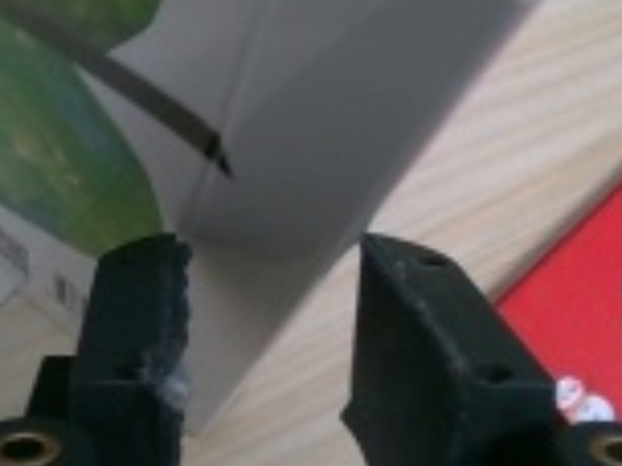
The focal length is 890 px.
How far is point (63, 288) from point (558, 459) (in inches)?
3.84

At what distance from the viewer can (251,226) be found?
0.279 feet

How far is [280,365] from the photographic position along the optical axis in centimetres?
17.6

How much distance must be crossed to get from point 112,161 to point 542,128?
5.95 inches

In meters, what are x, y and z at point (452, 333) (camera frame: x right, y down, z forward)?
(0.012, 0.009, 0.081)

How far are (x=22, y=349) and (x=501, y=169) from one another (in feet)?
0.380

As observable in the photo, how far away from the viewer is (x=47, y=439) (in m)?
0.067

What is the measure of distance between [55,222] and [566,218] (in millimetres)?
130

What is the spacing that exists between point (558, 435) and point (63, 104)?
5.5cm

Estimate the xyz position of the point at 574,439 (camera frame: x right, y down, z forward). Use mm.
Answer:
(20, 16, 73)

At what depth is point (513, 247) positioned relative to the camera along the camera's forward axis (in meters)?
0.203

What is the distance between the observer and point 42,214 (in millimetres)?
121

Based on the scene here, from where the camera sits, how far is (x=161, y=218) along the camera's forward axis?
9.4 centimetres

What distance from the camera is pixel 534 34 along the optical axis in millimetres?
234

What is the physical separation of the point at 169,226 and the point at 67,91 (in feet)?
0.060

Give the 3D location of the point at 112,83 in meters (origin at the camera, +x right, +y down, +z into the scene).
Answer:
(-0.018, -0.014, 0.080)

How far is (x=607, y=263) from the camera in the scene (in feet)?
0.642

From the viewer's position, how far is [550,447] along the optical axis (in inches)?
2.88
